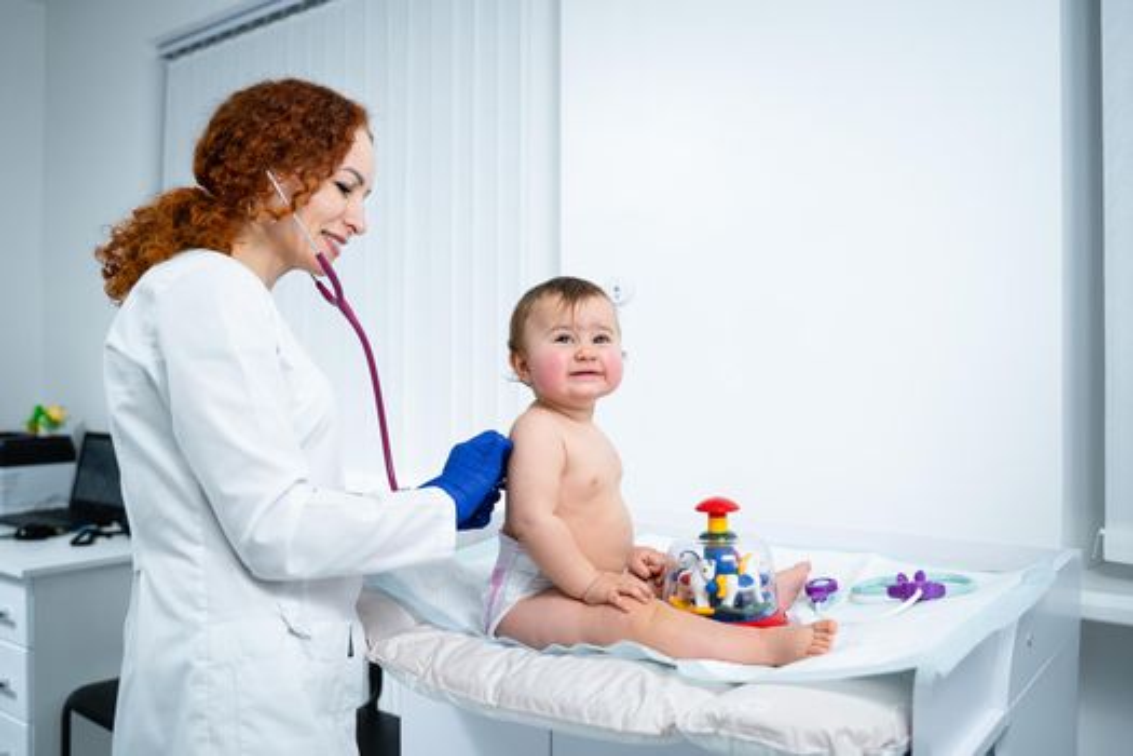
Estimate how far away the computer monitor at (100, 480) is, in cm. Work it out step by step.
Endpoints: (97, 431), (97, 526)
Real span ≈ 30.7 cm
Apparent span = 526 - 431 = 95 px
Focal length ≈ 860 px
Depth = focal length * real span / apparent span = 860 * 30.7 / 95 = 277.9 cm
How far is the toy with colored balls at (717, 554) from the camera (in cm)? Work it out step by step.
Endpoints: (725, 497), (725, 622)
Real span ≈ 15.0 cm
Apparent span = 622 - 497 = 125 px
Depth = focal length * real span / apparent span = 860 * 15.0 / 125 = 103.2 cm
